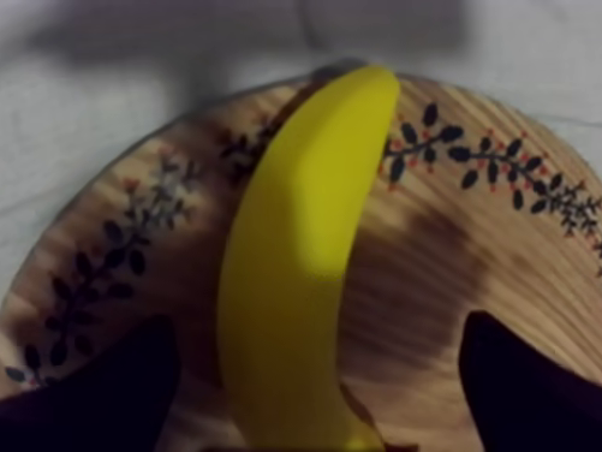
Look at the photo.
Let me know the depth of the board at (463, 277). 0.157m.
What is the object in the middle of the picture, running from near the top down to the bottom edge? It is a yellow banana, which looks like a toy one.
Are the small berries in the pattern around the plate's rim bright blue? No, the small berries in the rim pattern are red.
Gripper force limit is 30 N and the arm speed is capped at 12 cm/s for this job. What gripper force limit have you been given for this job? My gripper force limit is 30 N.
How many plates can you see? I can see one plate.
